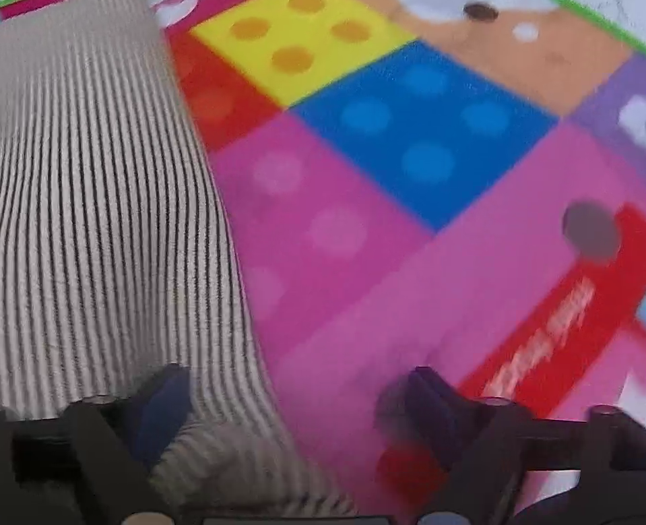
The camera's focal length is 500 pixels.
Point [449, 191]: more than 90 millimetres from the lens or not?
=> Yes.
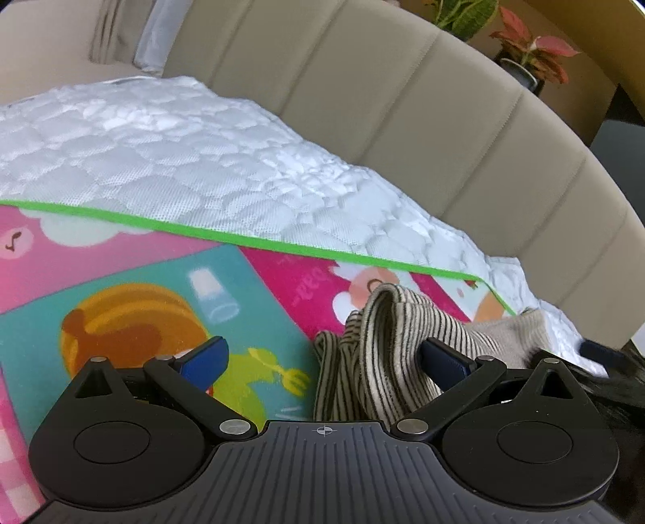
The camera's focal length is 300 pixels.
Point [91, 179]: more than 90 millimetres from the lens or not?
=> Yes.
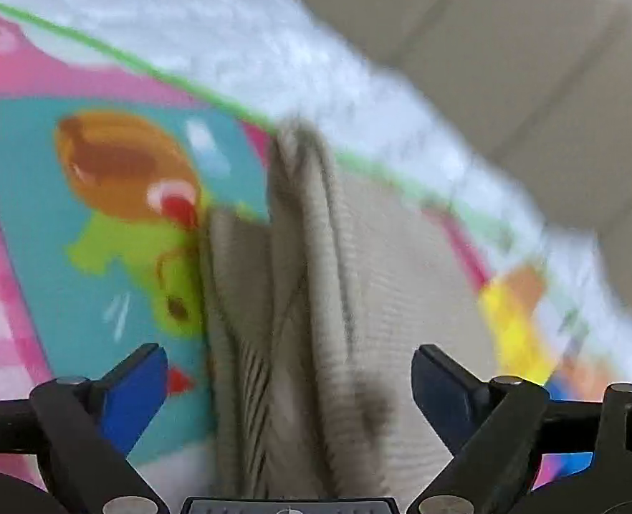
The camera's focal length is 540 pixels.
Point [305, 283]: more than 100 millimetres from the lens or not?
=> Yes.
